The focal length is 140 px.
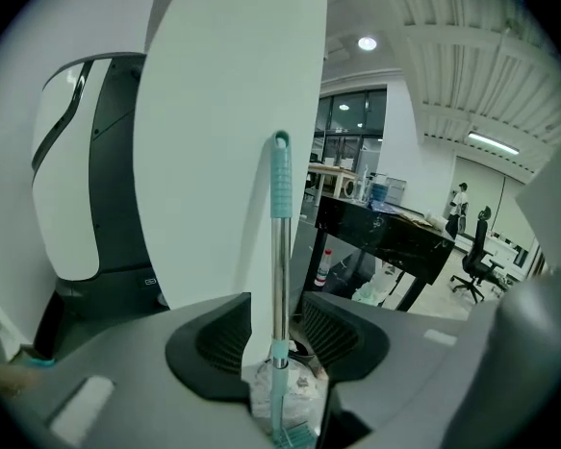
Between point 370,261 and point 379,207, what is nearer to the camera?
point 379,207

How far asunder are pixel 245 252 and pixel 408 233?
47.2 centimetres

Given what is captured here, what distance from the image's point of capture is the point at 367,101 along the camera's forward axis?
3944mm

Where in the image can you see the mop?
[280,262]

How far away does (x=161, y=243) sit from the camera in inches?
4.43

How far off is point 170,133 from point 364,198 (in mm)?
624

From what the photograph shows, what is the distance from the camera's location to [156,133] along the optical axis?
7.9cm

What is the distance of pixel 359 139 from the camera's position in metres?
4.614

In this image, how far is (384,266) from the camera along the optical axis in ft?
2.013

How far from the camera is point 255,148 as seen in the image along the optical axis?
13.9 centimetres

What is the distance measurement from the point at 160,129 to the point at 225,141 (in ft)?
0.187

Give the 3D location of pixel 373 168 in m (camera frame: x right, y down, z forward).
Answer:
(3.299, -1.965, 4.452)

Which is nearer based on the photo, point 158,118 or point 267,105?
point 158,118

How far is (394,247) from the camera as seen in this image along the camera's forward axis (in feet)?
1.315

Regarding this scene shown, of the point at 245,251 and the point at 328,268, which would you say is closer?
the point at 245,251

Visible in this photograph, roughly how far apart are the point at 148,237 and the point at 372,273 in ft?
3.887

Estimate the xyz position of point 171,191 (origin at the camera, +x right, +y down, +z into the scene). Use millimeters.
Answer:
(-93, -28, 104)

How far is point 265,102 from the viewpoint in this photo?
0.123 m
